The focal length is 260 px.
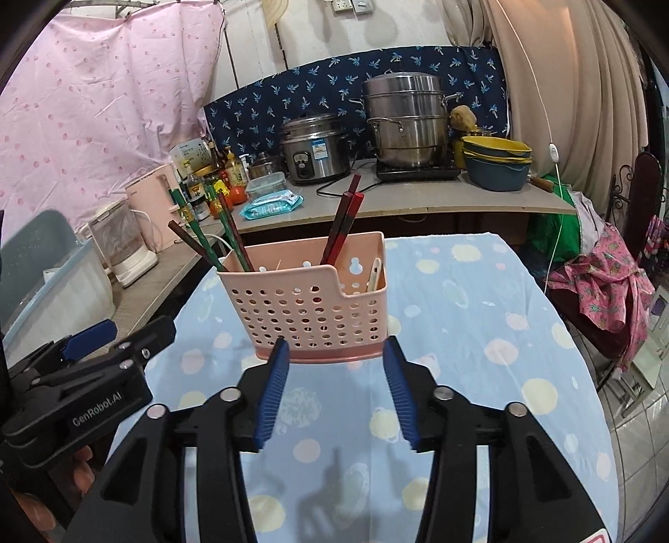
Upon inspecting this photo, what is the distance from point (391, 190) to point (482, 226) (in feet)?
1.031

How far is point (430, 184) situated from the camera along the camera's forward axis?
0.749 metres

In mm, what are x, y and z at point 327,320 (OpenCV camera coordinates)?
(-10, 45, 289)

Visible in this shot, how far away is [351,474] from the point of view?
0.677 ft

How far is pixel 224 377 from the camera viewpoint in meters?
0.326

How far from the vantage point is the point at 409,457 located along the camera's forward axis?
21.0 centimetres

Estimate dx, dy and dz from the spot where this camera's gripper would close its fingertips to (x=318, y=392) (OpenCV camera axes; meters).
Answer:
(-0.022, 0.098, 0.162)

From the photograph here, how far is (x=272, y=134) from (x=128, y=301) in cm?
100.7

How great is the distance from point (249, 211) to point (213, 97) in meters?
0.922

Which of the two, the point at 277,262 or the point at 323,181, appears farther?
the point at 323,181

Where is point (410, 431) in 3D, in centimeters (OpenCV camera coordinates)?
(2.3, 4.8, 7.0)

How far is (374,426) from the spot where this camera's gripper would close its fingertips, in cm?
17.2

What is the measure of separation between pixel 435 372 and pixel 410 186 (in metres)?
0.634

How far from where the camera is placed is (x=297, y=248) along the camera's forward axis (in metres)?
0.309

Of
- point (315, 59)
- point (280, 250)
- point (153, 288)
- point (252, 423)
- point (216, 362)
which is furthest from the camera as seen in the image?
point (315, 59)

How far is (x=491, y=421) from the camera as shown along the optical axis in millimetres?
62

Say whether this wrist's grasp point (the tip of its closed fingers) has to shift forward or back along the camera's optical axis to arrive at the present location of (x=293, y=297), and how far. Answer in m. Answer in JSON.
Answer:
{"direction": "forward", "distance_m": 0.141}

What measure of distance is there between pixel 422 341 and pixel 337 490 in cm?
21.5

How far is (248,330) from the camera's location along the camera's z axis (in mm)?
322

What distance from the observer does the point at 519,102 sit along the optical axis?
66.3 cm

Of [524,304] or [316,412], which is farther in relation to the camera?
[524,304]

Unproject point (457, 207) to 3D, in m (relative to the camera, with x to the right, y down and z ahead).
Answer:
(0.311, -0.189, 0.598)

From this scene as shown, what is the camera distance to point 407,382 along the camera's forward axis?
0.087 metres

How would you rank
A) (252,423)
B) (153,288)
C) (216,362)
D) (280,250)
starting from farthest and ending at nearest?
(153,288) > (216,362) > (280,250) > (252,423)

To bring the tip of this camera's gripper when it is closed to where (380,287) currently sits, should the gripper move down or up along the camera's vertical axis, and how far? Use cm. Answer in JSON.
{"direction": "up", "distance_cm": 2.8}

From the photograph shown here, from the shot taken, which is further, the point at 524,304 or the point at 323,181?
the point at 323,181

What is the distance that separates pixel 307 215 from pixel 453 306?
1.544 ft
